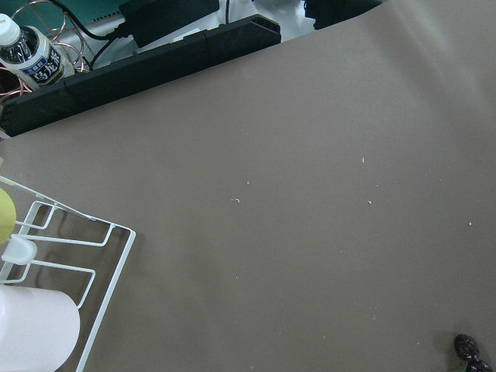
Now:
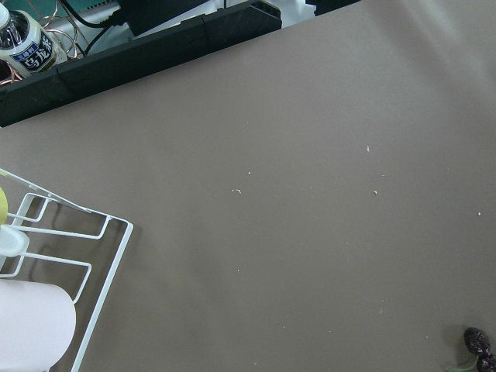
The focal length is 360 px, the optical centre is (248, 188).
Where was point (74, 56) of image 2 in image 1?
[81, 68]
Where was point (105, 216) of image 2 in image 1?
[108, 224]
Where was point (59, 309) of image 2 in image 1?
[63, 314]
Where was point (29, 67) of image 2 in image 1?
[37, 80]
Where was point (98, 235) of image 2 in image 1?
[102, 243]
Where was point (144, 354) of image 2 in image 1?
[145, 358]
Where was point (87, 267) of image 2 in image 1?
[91, 274]
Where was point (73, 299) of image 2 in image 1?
[77, 305]
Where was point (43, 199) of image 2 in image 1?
[49, 207]
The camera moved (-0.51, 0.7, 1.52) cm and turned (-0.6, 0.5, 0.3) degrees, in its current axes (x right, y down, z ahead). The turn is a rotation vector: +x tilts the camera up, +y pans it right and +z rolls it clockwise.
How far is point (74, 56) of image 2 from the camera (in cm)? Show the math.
Match in image 1: (81, 68)
Lens distortion: small
With the camera's turn undone = (81, 68) rotated by (0.6, -0.5, -0.3) degrees = (76, 64)
Parallax in y = 64 - 56 = 8 px, too small to triangulate
Depth by eye ≈ 47.6 cm
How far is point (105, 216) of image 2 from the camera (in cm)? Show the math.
Match in image 1: (108, 224)
Lens distortion: small
With the camera's turn undone = (108, 224) rotated by (0.6, -0.5, -0.3) degrees = (105, 221)
Parallax in y = 221 - 216 = 5 px, too small to triangulate
Depth by eye ≈ 42.2 cm
